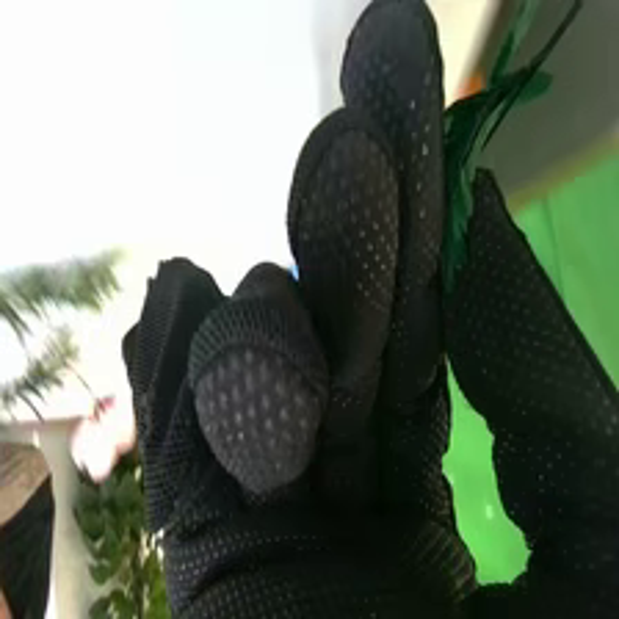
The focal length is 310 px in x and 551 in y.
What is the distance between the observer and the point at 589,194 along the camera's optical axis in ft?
3.773

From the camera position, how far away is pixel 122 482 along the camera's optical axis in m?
2.587

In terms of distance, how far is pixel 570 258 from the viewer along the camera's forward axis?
1150mm

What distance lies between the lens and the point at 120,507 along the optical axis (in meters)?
2.563

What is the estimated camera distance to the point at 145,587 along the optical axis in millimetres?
2691

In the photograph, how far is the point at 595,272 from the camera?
1124mm

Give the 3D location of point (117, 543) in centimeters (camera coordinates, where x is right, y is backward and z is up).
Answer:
(-159.1, -252.2, -108.0)

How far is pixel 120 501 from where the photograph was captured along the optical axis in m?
2.566

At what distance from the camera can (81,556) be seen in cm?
246.3

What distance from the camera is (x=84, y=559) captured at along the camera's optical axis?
2.466 m
